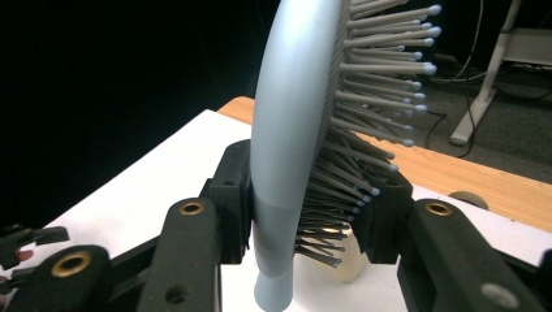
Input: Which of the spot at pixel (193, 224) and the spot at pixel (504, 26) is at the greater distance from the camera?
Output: the spot at pixel (504, 26)
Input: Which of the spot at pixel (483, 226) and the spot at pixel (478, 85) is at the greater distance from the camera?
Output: the spot at pixel (478, 85)
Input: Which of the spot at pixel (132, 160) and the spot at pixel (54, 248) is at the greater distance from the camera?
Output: the spot at pixel (132, 160)
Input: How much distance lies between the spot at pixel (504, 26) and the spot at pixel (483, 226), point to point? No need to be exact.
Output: 1294 mm
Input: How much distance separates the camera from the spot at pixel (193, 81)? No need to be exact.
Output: 1408 mm
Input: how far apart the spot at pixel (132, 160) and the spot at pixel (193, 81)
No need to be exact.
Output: 482 mm
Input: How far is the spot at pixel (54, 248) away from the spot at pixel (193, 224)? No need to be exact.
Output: 528 mm
